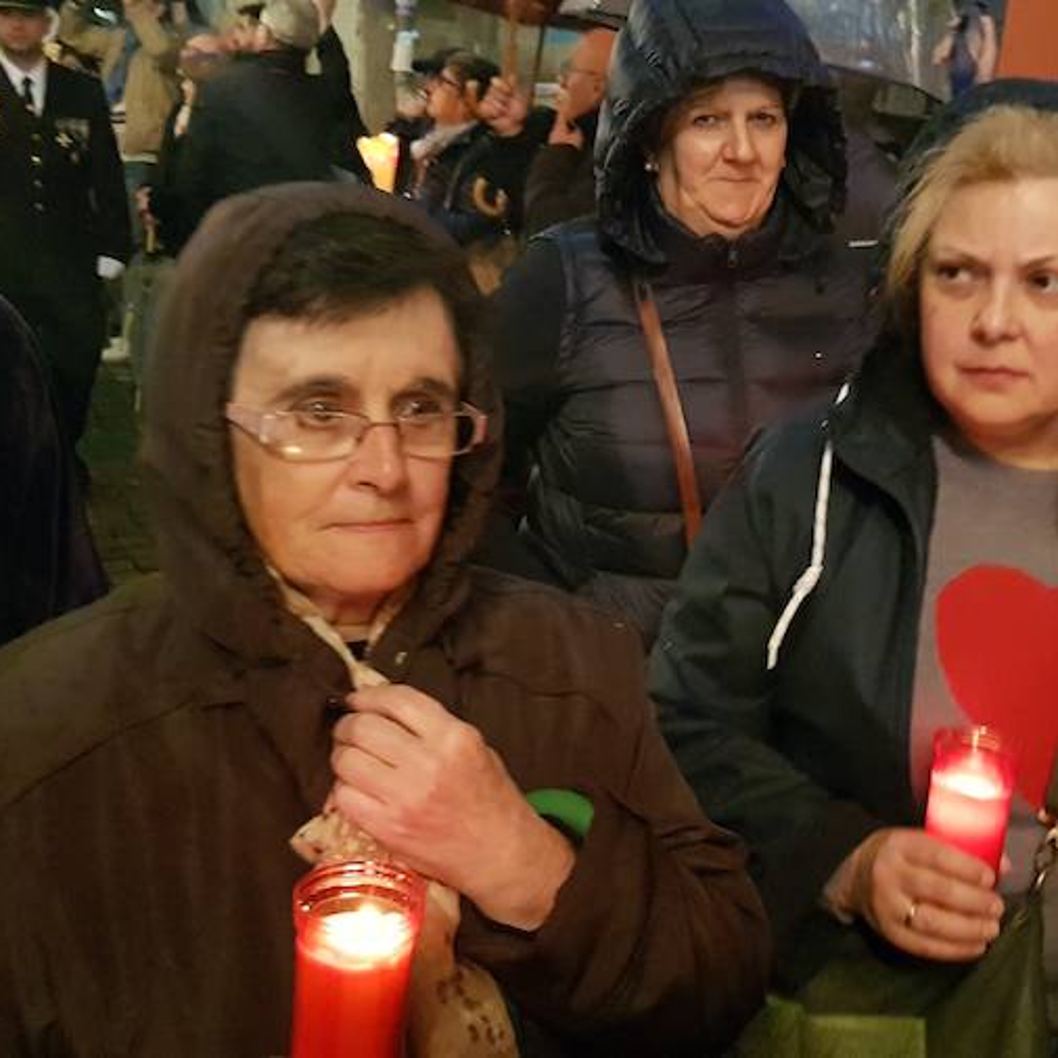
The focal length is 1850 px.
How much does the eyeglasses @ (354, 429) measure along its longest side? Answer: approximately 5.9 in
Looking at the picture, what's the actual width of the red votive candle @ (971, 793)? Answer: approximately 2.1 in
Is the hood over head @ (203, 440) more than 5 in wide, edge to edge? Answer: yes
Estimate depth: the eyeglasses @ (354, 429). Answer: approximately 41.2 in
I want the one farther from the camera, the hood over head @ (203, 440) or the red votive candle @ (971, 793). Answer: the red votive candle
